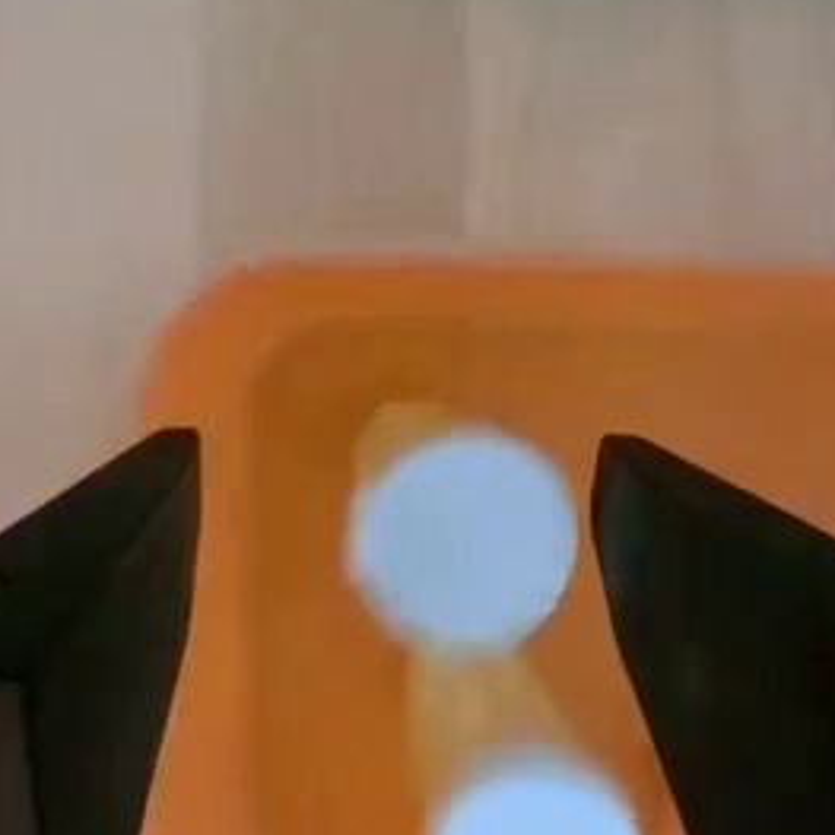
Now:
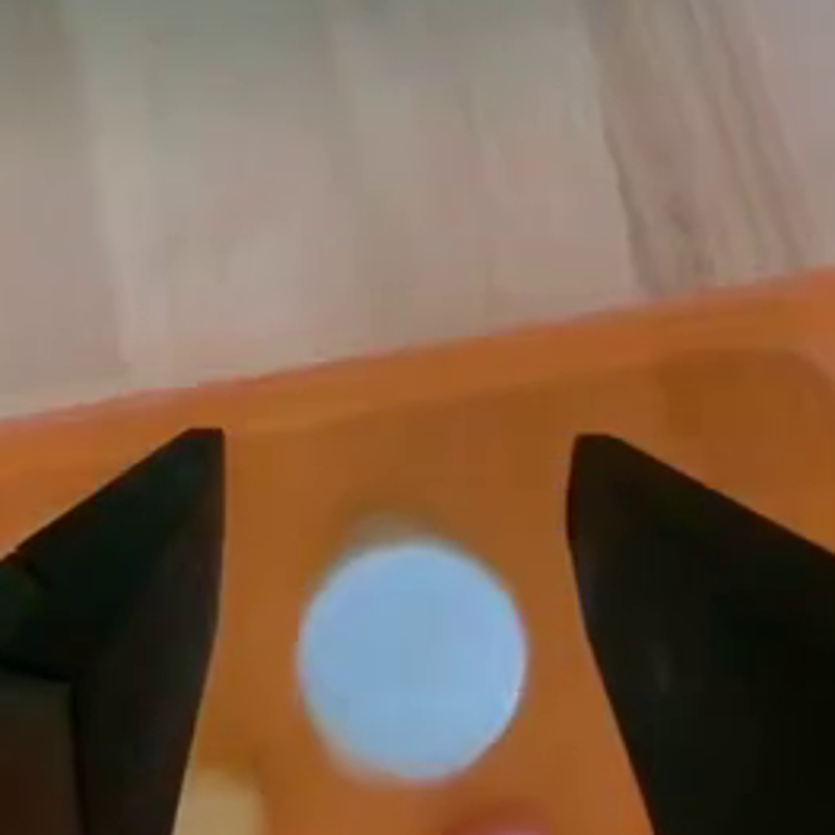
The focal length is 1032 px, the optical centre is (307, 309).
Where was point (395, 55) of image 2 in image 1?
out of view
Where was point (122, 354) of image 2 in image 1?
[459, 210]
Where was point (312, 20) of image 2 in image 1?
out of view
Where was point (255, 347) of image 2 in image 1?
[591, 231]
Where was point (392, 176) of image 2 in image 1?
[756, 92]
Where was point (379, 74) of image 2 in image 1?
out of view
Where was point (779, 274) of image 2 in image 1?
out of view
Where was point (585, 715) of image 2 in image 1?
hidden
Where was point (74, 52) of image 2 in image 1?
out of view
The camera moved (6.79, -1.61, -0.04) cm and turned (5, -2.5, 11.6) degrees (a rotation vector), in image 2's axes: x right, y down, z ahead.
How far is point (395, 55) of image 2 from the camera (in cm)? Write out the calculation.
Match in image 1: out of view, so can't triangulate
Estimated depth ≈ 19.3 cm
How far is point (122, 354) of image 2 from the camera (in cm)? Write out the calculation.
Match in image 1: (459, 210)
Lens distortion: small
Without the rotation = (459, 210) rotated by (-5, 2.5, -11.6) degrees = (490, 266)
Shift in x = 490 - 122 = 368 px
Pixels from centre = 490 - 307 = 183 px
Depth = (focal length × move right - pixels from centre × move ahead) / shift = (1032 × 6.79 - 183 × (-0.04)) / 368 = (7007.28 - (-7.32)) / 368 = 7014.6 / 368 = 19.1 cm
